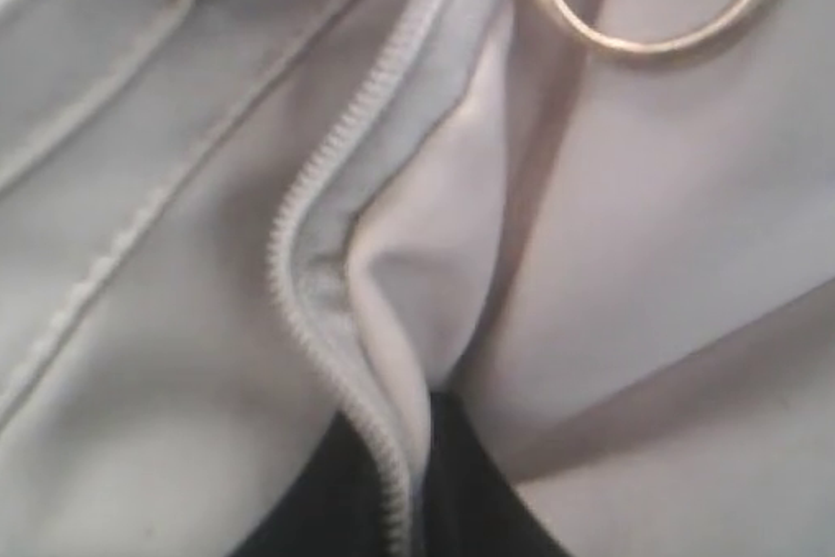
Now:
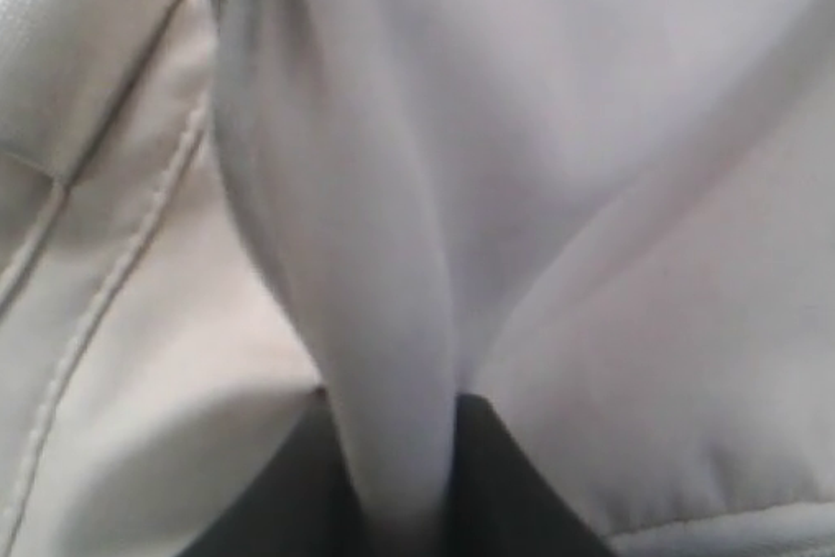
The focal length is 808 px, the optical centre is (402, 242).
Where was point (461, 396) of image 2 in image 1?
moved
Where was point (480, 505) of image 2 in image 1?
on the gripper
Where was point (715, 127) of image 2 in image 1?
out of view
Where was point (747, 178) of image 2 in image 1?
out of view
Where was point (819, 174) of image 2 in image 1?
out of view
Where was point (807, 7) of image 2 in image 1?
out of view
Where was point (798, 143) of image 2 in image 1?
out of view
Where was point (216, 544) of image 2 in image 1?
on the gripper
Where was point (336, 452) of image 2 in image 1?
on the gripper
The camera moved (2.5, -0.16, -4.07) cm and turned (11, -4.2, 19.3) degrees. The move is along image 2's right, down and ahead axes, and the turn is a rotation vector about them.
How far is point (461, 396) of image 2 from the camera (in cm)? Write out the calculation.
In image 1: it moved, so can't triangulate
Depth ≈ 11.8 cm
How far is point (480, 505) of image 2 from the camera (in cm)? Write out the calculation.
In image 1: it moves with the camera, so can't triangulate
Depth ≈ 8.8 cm
